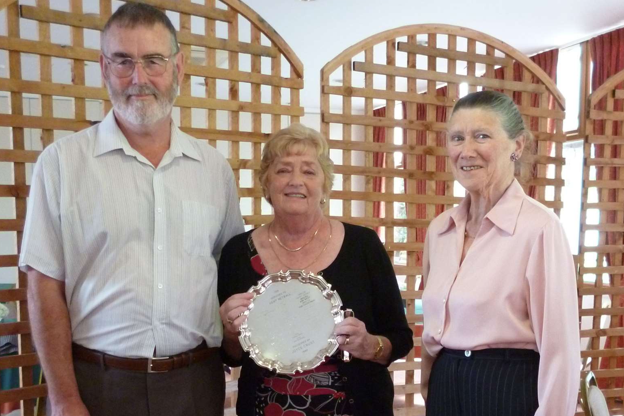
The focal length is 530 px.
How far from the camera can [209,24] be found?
2.43 metres

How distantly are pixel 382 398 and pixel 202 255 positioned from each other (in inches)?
28.5

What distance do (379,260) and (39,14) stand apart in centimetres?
165

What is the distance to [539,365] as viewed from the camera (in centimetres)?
141

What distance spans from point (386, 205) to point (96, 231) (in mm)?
1680

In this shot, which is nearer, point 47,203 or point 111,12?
point 47,203

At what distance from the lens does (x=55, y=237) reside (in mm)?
1513

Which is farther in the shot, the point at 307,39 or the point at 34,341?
the point at 307,39

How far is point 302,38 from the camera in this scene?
532 cm

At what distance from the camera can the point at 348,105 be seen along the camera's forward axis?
8.89 feet

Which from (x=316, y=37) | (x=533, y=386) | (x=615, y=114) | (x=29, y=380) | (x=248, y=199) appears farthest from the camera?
(x=248, y=199)

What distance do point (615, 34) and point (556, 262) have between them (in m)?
4.17

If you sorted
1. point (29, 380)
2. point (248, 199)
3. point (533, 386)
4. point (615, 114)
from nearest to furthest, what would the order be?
point (533, 386)
point (29, 380)
point (615, 114)
point (248, 199)

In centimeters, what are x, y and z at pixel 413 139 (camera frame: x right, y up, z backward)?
(61, 41, -320)

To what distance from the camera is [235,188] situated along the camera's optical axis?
6.10 feet

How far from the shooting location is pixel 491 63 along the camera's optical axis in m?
3.02

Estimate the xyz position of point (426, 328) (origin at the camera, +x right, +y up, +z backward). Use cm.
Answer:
(36, -38, -167)

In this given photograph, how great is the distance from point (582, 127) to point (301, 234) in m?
2.32

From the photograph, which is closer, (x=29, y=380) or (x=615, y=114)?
(x=29, y=380)

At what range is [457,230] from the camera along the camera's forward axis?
5.48ft

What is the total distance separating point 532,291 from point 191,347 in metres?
1.01

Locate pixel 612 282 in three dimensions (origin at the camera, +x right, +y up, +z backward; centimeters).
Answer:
(197, -49, -345)

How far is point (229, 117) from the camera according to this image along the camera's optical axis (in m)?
2.50
